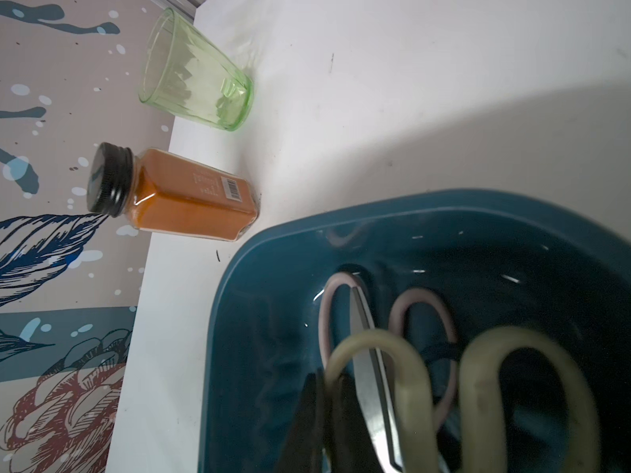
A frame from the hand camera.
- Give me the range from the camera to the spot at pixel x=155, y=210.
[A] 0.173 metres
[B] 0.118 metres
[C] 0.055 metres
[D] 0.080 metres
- A
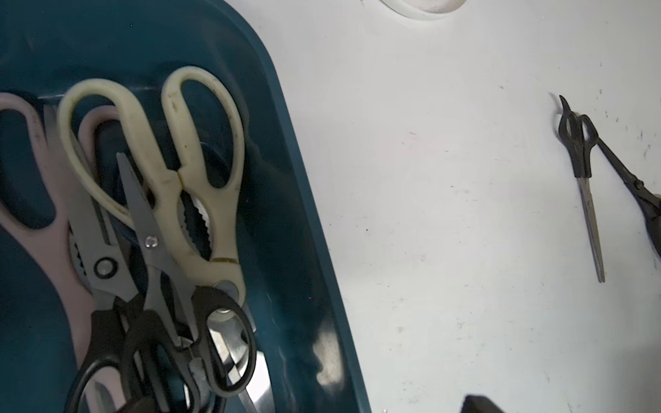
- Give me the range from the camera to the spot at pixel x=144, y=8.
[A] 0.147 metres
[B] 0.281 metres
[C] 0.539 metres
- A
